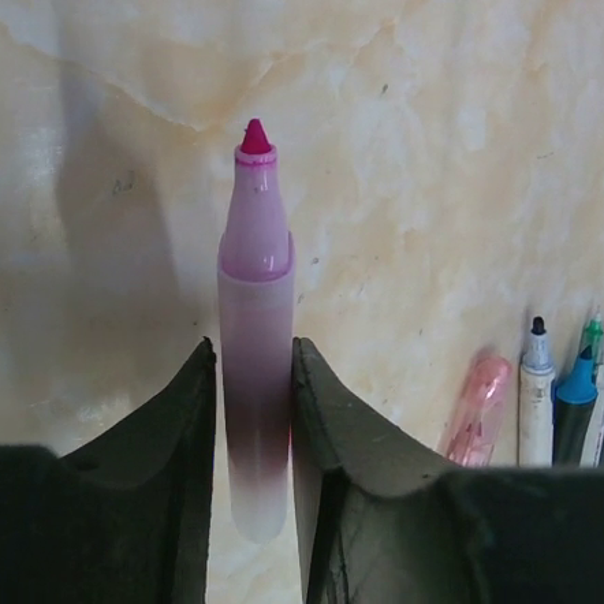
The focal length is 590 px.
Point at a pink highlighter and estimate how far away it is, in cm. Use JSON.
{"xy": [257, 249], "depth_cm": 10.3}
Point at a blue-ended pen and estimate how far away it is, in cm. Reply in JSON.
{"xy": [574, 402], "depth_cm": 29.7}
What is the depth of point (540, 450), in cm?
28.8
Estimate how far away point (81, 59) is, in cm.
12.0
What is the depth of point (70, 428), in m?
0.141
